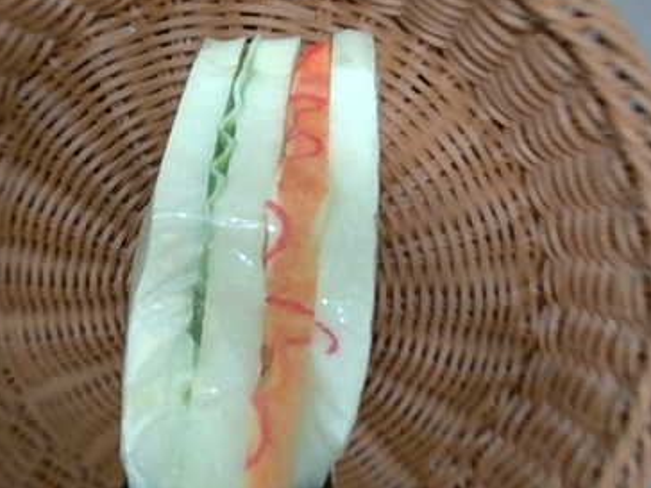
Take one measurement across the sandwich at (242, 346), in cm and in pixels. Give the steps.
Actual size ≈ 4.9 cm
Edge pixels: (126, 337), (368, 356)
Size in the image = √((368 - 126)² + (356 - 337)²) = 243 px
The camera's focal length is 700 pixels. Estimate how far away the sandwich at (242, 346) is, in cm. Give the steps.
Distance from the camera = focal length · actual size / size in the image = 700 · 4.9 / 243 = 14.1 cm
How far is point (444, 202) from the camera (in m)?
0.246
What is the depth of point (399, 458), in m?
0.275
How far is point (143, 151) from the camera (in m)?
0.256
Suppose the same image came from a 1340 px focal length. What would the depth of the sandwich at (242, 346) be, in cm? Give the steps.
Distance from the camera = focal length · actual size / size in the image = 1340 · 4.9 / 243 = 27.0 cm
